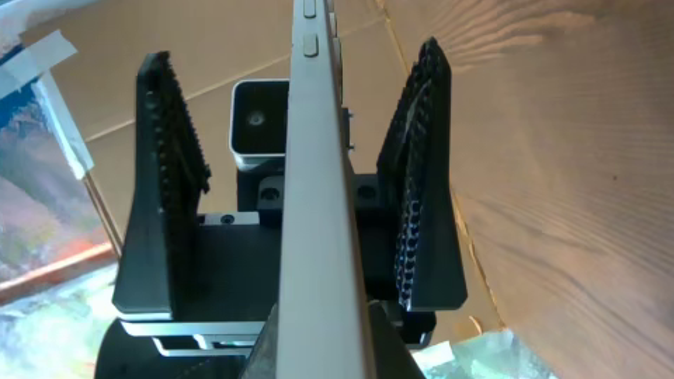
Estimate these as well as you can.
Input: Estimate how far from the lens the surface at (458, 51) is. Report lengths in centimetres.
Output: 51.7 centimetres
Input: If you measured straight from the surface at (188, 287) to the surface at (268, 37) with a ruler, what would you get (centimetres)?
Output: 68.3 centimetres
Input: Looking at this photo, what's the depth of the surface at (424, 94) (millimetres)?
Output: 120 millimetres
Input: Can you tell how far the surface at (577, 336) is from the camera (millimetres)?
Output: 517 millimetres
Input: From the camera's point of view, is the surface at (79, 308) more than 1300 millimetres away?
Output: No
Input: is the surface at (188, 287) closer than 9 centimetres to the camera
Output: No
